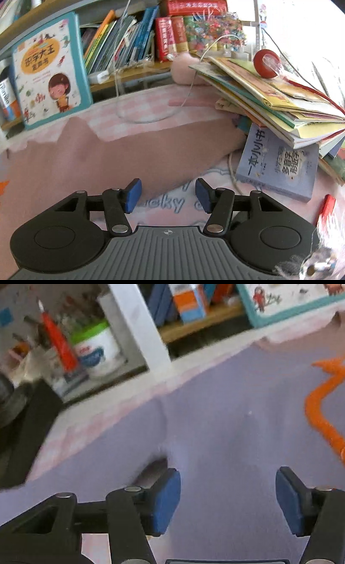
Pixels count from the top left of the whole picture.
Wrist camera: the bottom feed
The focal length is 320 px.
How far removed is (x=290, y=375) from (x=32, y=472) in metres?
0.351

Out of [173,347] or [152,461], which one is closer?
[152,461]

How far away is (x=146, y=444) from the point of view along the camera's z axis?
1.030 ft

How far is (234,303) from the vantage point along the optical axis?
515 millimetres

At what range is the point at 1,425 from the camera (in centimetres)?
45.0

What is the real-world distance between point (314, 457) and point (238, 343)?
0.312m

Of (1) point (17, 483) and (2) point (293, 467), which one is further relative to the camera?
(1) point (17, 483)

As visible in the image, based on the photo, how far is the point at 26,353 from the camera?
2.276 ft

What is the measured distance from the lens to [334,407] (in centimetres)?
23.9

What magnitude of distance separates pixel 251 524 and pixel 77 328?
576mm

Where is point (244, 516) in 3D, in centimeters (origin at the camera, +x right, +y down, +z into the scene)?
(4.4, 6.0, 19.3)

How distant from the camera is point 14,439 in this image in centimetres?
42.4

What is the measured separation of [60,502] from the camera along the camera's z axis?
0.308 feet

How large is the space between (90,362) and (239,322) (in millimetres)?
291

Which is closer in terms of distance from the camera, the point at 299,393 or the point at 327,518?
the point at 327,518

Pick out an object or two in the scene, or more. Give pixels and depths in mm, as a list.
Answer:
- sweater (270, 419): 266 mm

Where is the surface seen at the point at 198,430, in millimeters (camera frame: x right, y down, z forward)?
(25, 6, 298)

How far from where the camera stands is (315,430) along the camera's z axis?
0.751ft
